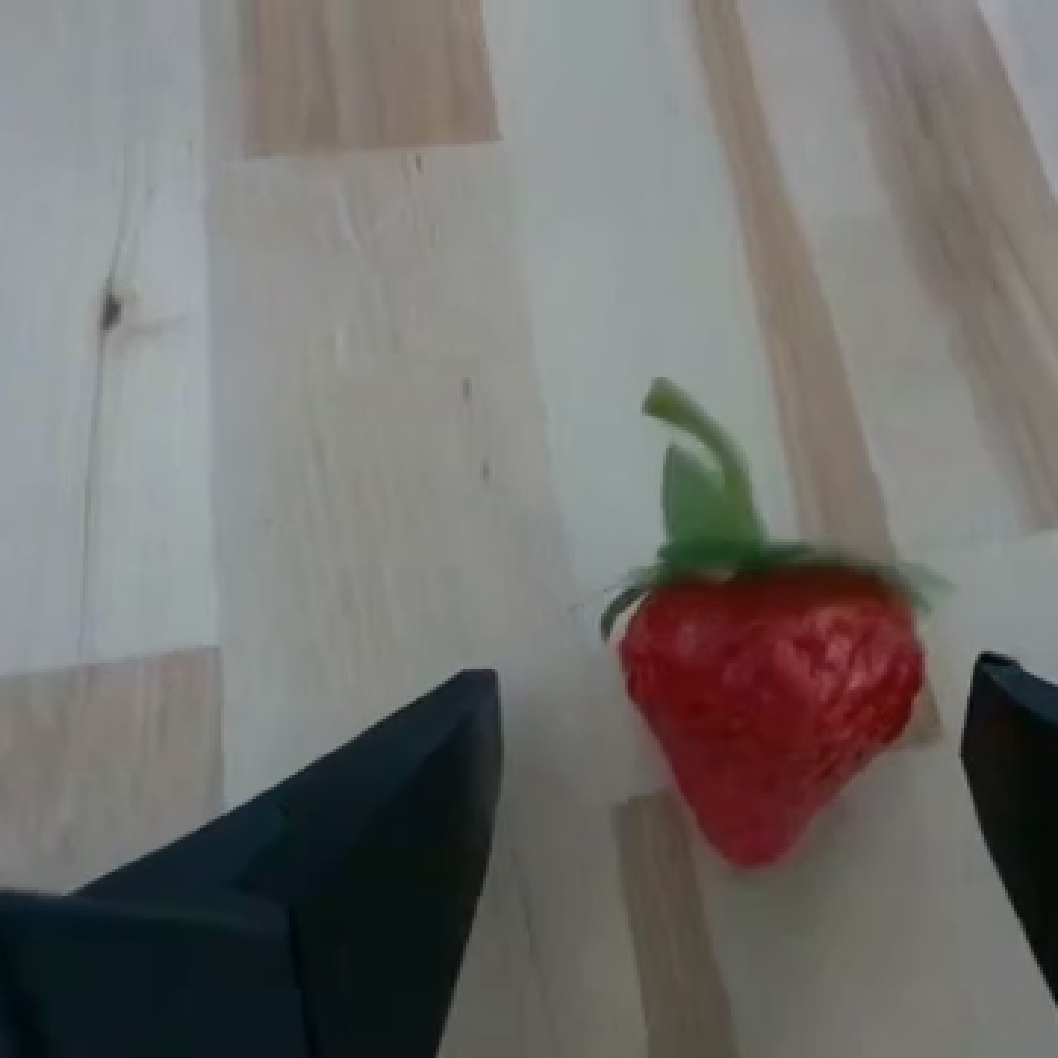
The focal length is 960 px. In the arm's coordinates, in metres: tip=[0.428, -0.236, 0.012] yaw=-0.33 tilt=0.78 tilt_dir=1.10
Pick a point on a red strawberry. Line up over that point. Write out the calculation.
Red strawberry: pixel (773, 694)
Spot straight below the gripper: (725, 707)
Gap right in the picture ≈ 0.002 m
Gap up in the picture ≈ -0.002 m
Picture right, in the arm's axes = (cos(yaw), sin(yaw)) = (cos(-0.33), sin(-0.33)) = (0.946, -0.324)
Picture up, in the arm's axes = (-sin(yaw), cos(yaw)) = (0.324, 0.946)
Move = gap right × picture right + gap up × picture up = 0.002 × (0.946, -0.324) + (-0.002) × (0.324, 0.946) = (0.001, -0.003) m
Goal = tip + move = (0.428, -0.236) + (0.001, -0.003) = (0.429, -0.239) m
Distance to move = √(0.001² + (-0.003)²) = 0.003 m
Already lined up (within 0.02 m)? 0.003 < 0.02, so yes
